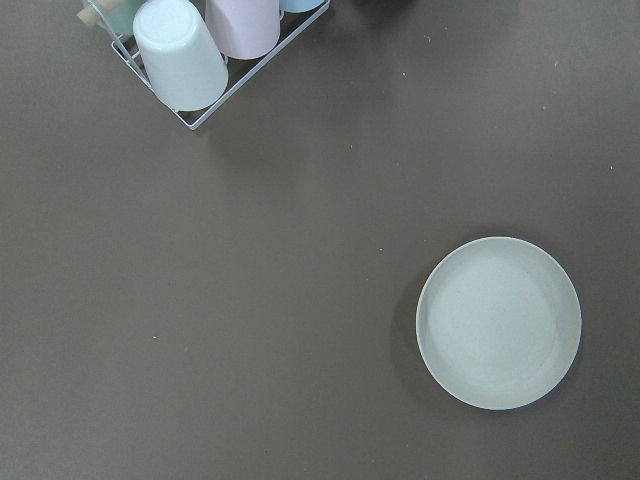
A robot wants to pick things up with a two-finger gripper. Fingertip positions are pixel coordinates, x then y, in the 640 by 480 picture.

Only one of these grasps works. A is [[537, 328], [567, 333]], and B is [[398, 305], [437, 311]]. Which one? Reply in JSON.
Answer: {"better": "B", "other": "too_narrow"}

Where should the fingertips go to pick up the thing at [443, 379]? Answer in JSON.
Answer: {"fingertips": [[551, 338], [582, 343]]}

